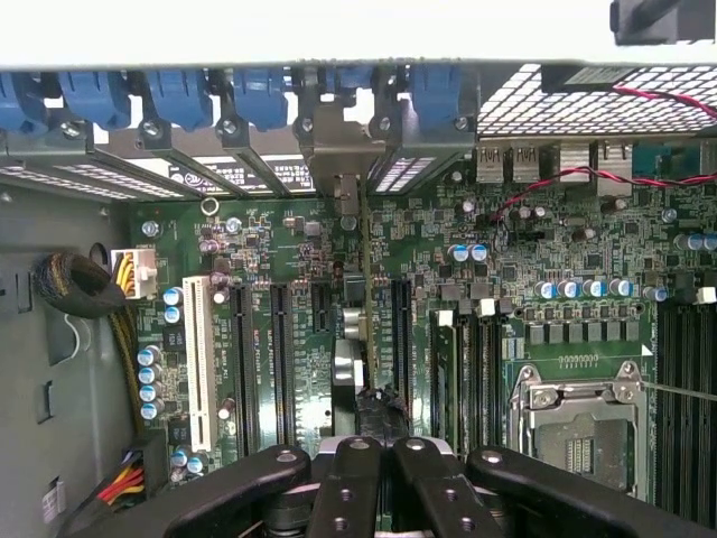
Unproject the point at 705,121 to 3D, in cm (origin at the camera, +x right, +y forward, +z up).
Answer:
(14.4, 18.1, 6.3)

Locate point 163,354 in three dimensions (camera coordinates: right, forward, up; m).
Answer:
(-0.099, 0.224, -0.041)

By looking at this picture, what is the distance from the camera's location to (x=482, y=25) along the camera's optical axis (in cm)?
7.6

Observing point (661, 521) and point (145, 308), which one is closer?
point (661, 521)

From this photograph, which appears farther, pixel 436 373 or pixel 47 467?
pixel 436 373

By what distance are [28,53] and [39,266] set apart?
0.115 metres

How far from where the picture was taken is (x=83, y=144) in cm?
11.4

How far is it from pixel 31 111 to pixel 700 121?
23.4cm

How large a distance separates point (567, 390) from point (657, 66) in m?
0.189

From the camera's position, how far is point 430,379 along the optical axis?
23.1 cm

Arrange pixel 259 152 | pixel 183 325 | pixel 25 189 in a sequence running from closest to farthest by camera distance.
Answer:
1. pixel 259 152
2. pixel 25 189
3. pixel 183 325

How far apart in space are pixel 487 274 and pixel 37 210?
7.91 inches

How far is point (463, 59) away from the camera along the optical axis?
0.253ft

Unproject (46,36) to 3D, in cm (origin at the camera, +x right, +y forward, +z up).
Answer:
(-5.2, 7.3, 4.0)

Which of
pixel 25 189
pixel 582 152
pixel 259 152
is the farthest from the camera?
pixel 582 152

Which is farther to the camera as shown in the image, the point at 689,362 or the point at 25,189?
the point at 689,362

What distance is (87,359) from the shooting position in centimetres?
19.4

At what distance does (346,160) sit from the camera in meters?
0.133

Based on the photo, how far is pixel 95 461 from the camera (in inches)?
7.72

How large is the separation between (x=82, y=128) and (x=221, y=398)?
152 millimetres

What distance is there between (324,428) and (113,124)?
0.576 ft

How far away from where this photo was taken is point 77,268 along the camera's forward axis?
0.172 m

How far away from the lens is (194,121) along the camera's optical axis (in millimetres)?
108
